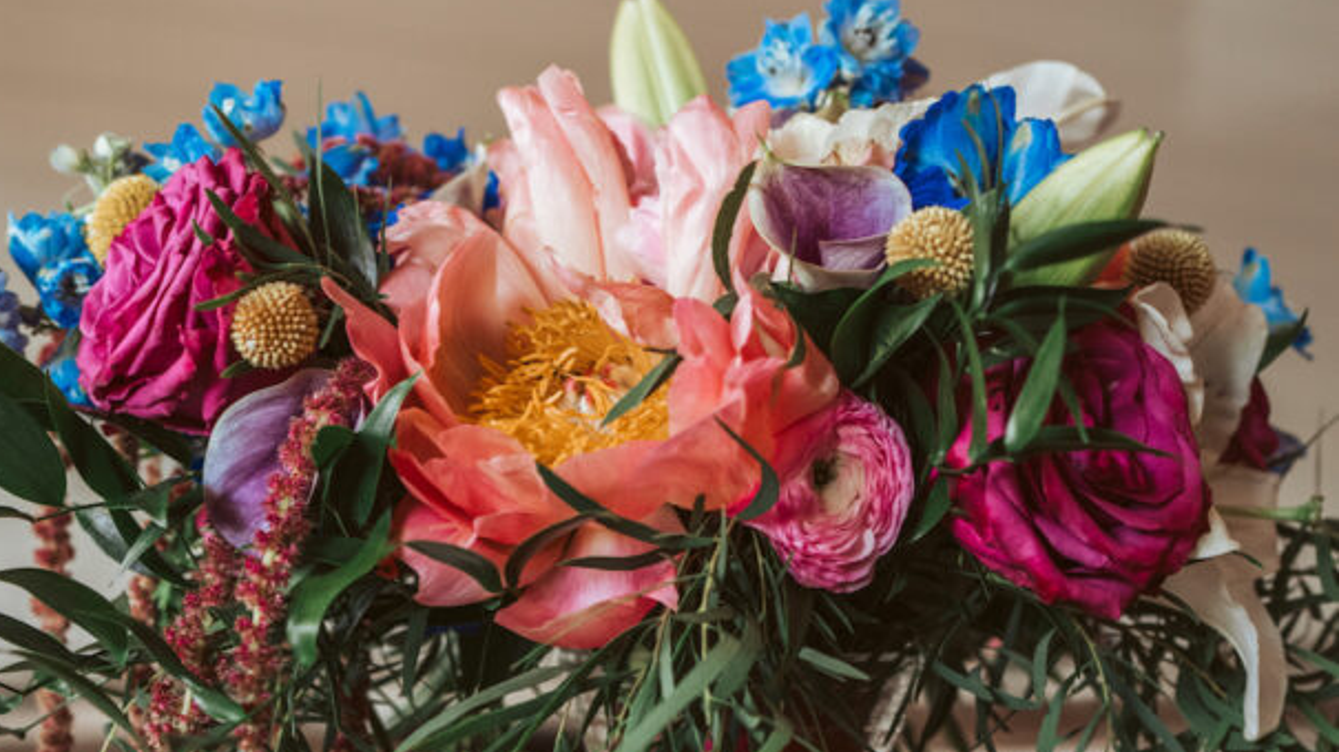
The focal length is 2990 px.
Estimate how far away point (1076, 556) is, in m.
0.726
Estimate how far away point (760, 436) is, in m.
0.740
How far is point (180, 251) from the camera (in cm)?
75.2
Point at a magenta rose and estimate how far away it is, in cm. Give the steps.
Location: (1087, 489)
Edge pixels: (1034, 593), (1151, 348)
Apparent size = √((1151 − 1034)² + (593 − 348)²) = 272 px
Physical size ≈ 6.6 cm
Depth = focal length × physical size ÷ apparent size = 2990 × 6.6 ÷ 272 = 72.6 cm
